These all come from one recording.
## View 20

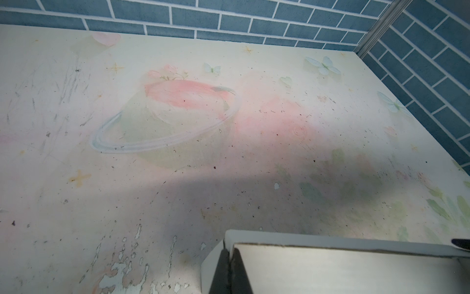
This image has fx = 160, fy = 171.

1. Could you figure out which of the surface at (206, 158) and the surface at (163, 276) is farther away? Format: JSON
{"value": "surface at (206, 158)"}
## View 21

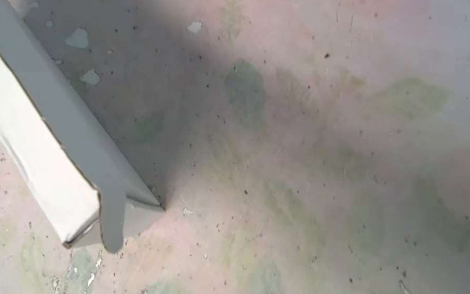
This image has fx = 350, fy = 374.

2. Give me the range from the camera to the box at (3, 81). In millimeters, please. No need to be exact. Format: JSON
{"value_mm": 136}
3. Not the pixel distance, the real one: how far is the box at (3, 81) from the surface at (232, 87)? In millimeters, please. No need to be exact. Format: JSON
{"value_mm": 173}
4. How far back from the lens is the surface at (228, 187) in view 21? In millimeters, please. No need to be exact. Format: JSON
{"value_mm": 268}
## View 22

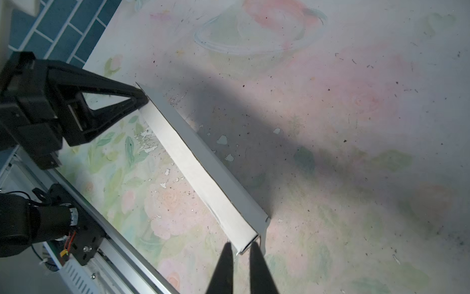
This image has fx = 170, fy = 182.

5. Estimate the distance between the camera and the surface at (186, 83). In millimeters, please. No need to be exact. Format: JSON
{"value_mm": 378}
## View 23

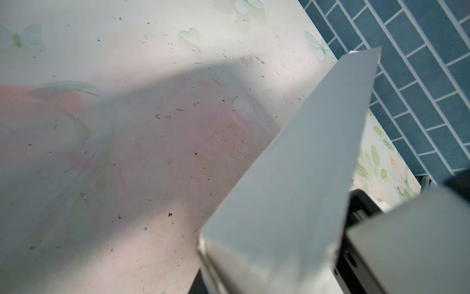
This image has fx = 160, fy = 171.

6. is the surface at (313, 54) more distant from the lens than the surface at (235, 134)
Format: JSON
{"value": true}
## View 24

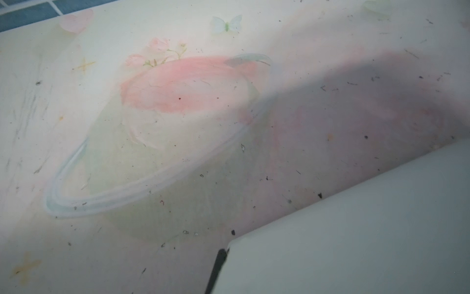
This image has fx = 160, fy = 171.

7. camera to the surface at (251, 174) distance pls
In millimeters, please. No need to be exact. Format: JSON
{"value_mm": 156}
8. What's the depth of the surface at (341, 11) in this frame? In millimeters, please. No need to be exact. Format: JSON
{"value_mm": 218}
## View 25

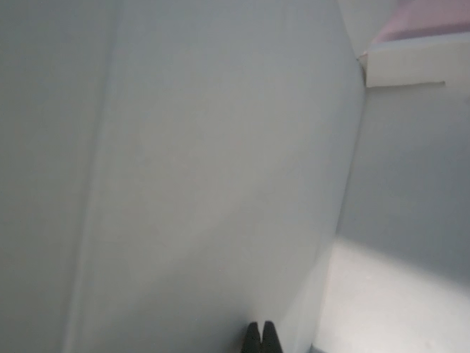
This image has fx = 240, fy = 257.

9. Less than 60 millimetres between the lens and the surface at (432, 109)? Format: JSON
{"value": false}
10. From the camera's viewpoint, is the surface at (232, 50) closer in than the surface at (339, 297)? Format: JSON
{"value": true}
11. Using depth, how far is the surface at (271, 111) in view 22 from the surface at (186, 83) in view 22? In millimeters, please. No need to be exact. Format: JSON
{"value_mm": 196}
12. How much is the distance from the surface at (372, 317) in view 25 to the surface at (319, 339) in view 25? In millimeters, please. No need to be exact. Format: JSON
{"value_mm": 42}
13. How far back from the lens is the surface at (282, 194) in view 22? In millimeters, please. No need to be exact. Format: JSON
{"value_mm": 269}
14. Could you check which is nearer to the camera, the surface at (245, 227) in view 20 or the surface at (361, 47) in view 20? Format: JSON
{"value": "surface at (245, 227) in view 20"}
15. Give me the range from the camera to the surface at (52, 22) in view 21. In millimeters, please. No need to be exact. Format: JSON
{"value_mm": 282}
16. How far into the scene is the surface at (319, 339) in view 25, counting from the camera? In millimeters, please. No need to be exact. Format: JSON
{"value_mm": 160}
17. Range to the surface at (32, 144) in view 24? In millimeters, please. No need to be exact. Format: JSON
{"value_mm": 188}
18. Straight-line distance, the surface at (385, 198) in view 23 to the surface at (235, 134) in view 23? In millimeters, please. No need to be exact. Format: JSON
{"value_mm": 389}
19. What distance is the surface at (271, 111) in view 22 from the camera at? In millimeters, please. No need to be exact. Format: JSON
{"value_mm": 308}
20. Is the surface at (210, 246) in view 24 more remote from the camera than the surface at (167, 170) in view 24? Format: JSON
{"value": false}
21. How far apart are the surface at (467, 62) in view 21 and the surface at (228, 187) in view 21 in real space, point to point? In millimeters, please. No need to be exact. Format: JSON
{"value_mm": 194}
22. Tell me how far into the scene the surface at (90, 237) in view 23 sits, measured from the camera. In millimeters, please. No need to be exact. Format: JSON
{"value_mm": 152}
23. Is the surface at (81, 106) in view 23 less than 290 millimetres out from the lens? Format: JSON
{"value": true}
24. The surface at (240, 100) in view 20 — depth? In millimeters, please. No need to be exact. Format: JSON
{"value_mm": 358}
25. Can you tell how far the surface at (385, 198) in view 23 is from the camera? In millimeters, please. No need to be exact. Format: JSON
{"value_mm": 377}
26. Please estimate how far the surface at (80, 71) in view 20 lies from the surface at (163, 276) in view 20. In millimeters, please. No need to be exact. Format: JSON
{"value_mm": 357}
